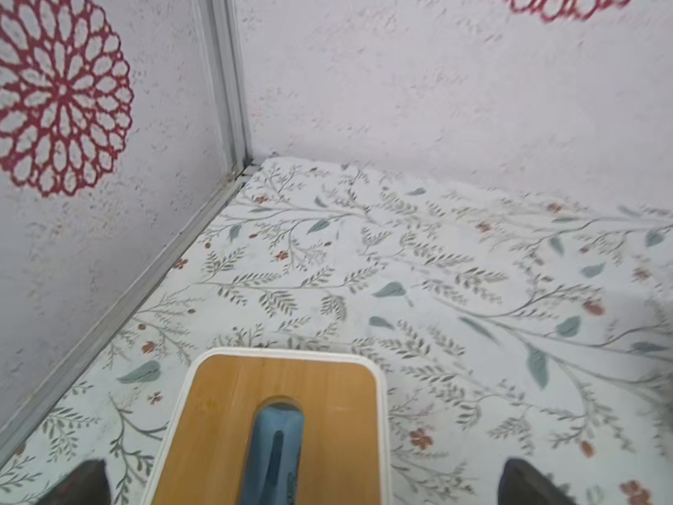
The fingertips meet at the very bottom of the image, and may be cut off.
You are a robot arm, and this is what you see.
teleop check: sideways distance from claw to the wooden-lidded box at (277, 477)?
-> 18 mm to the left
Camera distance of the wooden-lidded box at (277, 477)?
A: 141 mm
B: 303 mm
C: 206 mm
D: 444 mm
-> C: 206 mm
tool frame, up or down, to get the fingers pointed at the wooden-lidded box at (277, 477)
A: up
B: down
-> B: down
